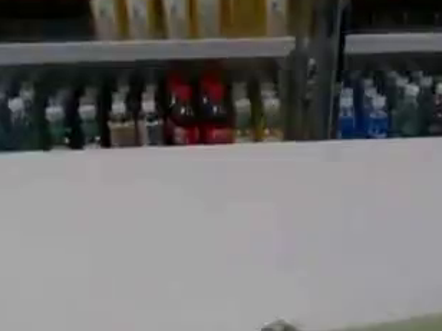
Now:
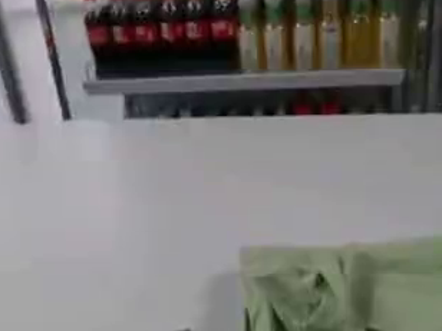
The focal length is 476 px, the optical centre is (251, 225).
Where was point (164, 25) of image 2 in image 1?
out of view
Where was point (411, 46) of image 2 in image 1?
[300, 9]
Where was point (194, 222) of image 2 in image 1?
out of view
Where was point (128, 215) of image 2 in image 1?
out of view
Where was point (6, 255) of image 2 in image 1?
out of view
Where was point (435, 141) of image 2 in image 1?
[400, 203]
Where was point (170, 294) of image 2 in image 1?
out of view
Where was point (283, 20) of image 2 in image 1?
out of view
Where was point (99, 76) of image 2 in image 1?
out of view
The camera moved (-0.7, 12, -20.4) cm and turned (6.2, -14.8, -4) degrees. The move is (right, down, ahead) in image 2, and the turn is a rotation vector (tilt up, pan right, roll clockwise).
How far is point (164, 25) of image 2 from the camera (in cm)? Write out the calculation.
In image 1: out of view, so can't triangulate
Estimated depth ≈ 126.5 cm
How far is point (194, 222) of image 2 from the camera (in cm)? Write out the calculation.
In image 1: out of view, so can't triangulate
Estimated depth ≈ 37.0 cm
